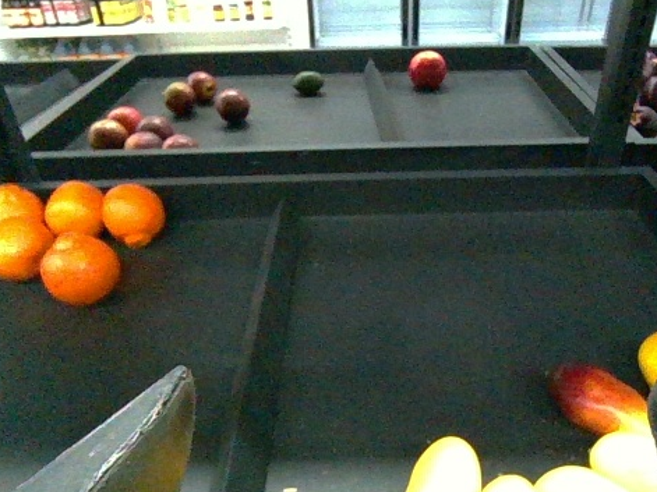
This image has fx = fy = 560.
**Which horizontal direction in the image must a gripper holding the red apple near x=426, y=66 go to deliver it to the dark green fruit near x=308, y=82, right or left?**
left

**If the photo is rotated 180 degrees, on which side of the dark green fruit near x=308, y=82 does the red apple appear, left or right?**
left

